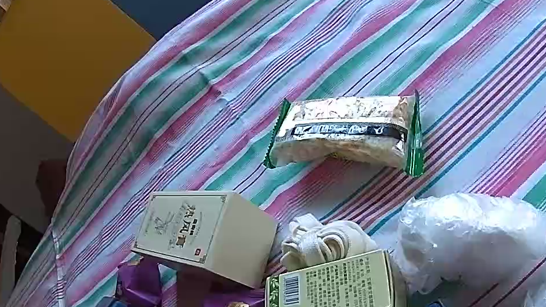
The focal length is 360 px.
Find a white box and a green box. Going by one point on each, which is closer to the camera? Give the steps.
White box: at (219, 233), depth ≈ 20.8 cm
Green box: at (359, 287), depth ≈ 16.0 cm
Depths: 16.0 < 20.8
Closer: green box
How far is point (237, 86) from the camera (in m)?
0.357
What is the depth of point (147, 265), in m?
0.289
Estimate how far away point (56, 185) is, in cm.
84.8
